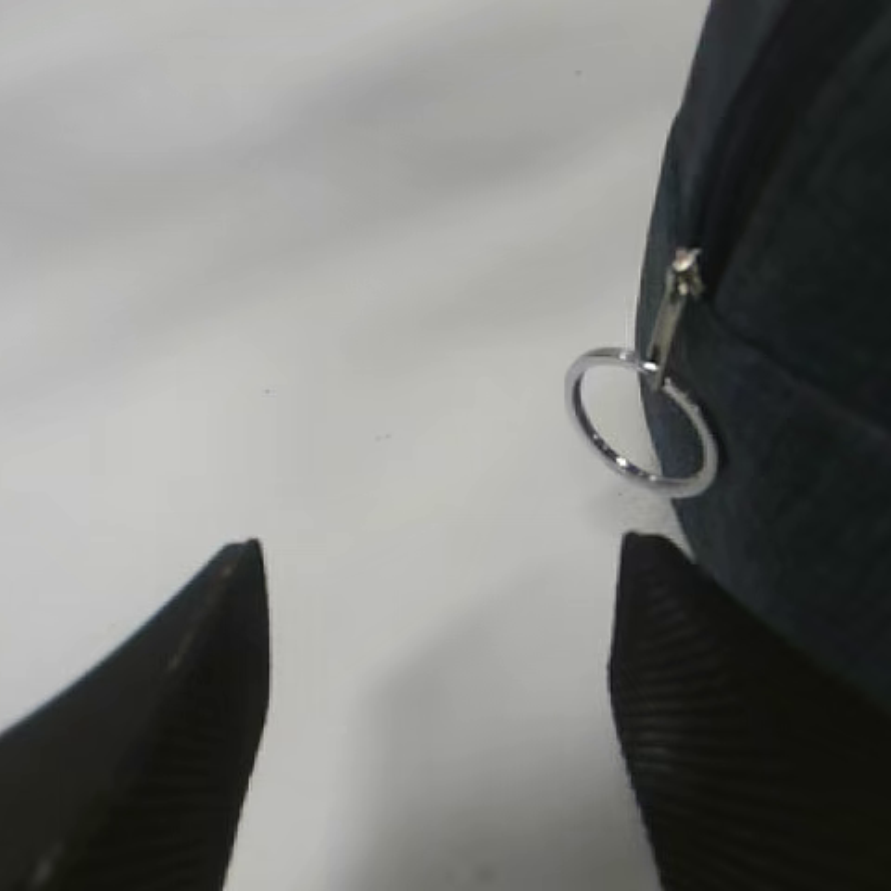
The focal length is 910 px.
Is the bag located at (854,335) further left than the gripper is? No.
Depth to the bag located at (854,335), please. A rough figure will do. Write numbers in words. Four inches.
